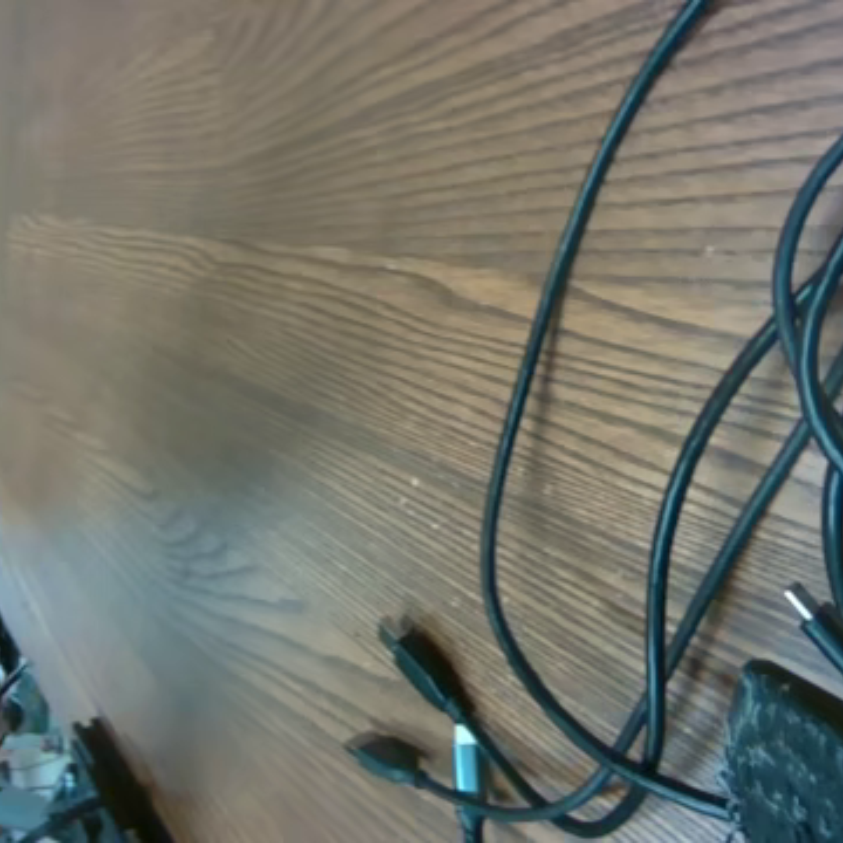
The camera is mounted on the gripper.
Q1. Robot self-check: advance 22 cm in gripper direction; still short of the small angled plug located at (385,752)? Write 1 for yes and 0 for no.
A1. 0

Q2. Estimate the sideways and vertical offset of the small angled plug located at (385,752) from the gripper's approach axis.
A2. 0.5 cm right, then 17.3 cm down

